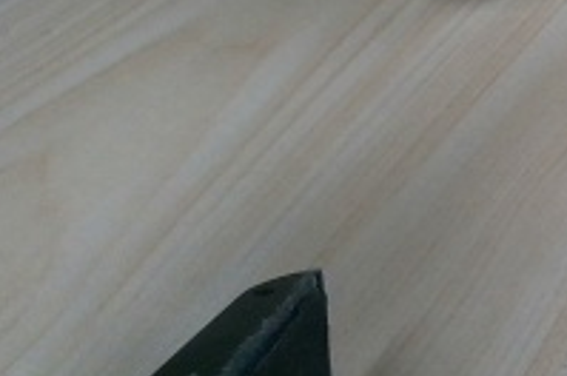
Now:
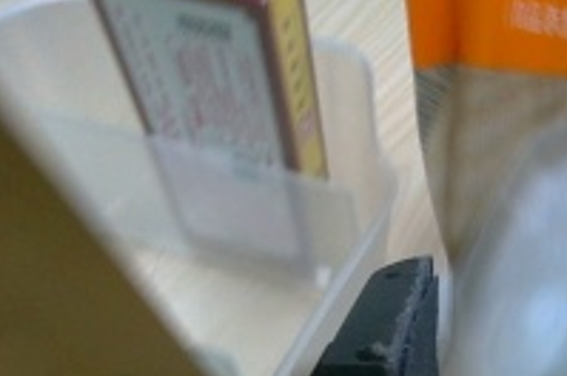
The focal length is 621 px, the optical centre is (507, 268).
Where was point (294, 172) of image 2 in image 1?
out of view
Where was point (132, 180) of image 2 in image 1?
out of view
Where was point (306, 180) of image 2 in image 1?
out of view
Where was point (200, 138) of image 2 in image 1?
out of view
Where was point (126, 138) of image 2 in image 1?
out of view
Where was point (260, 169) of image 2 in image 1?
out of view
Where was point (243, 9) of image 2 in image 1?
out of view
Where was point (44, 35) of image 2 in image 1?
out of view
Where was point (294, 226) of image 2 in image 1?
out of view
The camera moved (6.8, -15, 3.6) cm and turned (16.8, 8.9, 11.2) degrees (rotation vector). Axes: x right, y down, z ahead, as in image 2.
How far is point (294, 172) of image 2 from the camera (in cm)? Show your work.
In image 1: out of view, so can't triangulate
Estimated depth ≈ 22.1 cm
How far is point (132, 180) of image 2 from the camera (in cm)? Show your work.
In image 1: out of view, so can't triangulate
Estimated depth ≈ 24.3 cm
